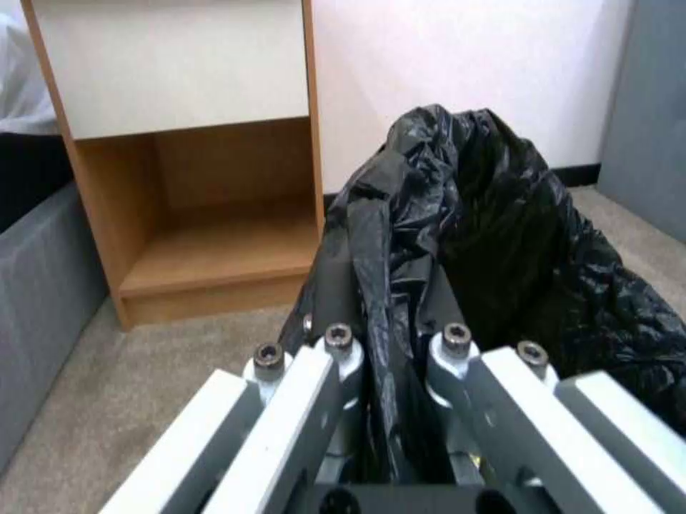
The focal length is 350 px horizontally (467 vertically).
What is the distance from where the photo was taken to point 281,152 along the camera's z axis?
87.9 cm

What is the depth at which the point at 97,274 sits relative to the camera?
704mm

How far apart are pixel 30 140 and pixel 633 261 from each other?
119.7cm

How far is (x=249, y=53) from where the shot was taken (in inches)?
20.44

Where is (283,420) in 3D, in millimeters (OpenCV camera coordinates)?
(-12, 25, 69)

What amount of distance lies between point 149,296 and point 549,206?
661 mm

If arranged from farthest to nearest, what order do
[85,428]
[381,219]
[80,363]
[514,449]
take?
1. [80,363]
2. [85,428]
3. [381,219]
4. [514,449]

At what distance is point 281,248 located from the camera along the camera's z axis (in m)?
0.709

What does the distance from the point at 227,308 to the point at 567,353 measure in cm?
58.7

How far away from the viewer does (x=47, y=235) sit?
568 mm

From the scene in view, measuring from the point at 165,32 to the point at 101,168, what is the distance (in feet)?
0.758

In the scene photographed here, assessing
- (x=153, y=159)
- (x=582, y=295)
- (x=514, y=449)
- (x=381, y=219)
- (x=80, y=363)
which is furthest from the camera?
(x=153, y=159)

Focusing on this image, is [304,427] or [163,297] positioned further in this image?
[163,297]

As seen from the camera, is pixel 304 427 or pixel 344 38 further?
pixel 344 38

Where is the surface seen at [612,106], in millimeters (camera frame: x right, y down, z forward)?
(745, -305, 954)

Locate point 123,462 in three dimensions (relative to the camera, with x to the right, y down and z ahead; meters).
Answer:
(-0.293, 0.209, 0.460)

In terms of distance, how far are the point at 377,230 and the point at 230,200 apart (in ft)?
2.768

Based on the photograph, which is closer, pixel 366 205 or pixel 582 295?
pixel 366 205

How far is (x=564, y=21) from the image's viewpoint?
0.868 m

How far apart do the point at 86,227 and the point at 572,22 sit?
3.830 ft

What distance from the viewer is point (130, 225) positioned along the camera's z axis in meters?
0.686

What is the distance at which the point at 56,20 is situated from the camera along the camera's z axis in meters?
0.475

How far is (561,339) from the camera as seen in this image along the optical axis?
0.227 metres
